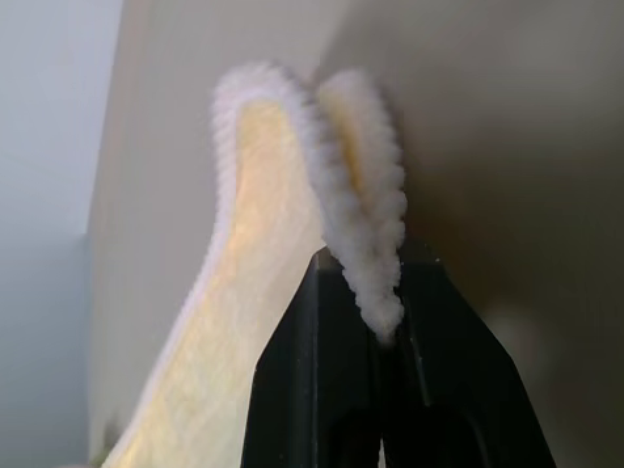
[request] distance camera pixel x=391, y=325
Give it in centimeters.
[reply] 6.7 centimeters
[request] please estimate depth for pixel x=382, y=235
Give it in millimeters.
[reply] 77 millimeters
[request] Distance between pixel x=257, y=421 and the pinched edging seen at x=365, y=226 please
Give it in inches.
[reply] 1.2 inches
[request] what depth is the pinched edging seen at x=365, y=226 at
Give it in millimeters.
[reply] 77 millimeters
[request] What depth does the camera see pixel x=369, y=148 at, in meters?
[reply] 0.096 meters
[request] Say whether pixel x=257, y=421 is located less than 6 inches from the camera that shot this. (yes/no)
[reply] yes
